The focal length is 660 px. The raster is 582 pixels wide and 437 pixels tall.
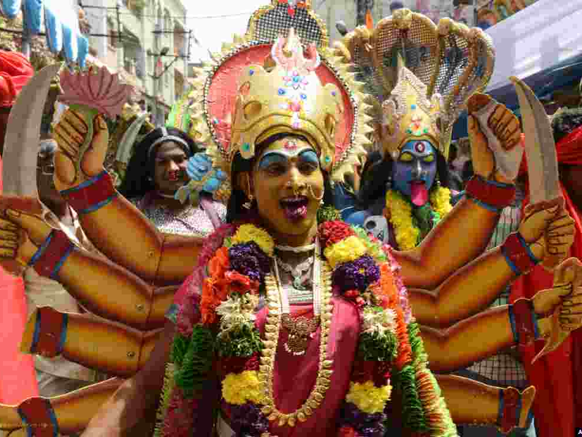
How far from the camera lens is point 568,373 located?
3.21m

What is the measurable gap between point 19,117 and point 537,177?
1.84 meters

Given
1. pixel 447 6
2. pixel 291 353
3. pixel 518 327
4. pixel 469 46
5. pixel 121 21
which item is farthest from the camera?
pixel 121 21

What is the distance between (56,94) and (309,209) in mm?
2085

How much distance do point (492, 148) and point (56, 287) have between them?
87.1 inches

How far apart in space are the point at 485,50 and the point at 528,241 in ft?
7.06

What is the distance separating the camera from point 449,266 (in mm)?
2579

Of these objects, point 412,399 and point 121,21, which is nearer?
point 412,399

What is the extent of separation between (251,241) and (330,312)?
13.9 inches

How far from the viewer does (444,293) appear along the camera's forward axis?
257cm

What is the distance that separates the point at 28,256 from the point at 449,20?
122 inches

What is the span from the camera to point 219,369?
2122 mm

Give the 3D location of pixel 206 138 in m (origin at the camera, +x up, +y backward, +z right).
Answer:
(0.32, -2.61, -0.33)

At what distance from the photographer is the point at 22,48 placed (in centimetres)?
1095

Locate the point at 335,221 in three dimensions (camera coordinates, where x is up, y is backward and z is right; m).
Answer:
(-0.01, -2.41, 0.16)

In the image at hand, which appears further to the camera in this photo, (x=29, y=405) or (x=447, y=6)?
(x=447, y=6)

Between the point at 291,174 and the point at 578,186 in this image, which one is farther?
the point at 578,186

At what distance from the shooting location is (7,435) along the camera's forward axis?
237cm

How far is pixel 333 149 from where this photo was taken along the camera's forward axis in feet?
7.67

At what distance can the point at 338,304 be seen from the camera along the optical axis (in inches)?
86.4

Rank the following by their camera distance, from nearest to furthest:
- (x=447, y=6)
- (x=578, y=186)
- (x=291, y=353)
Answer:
(x=291, y=353) < (x=578, y=186) < (x=447, y=6)

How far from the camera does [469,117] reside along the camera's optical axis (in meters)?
2.48

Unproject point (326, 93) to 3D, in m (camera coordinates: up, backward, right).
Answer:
(0.45, -2.38, 0.13)
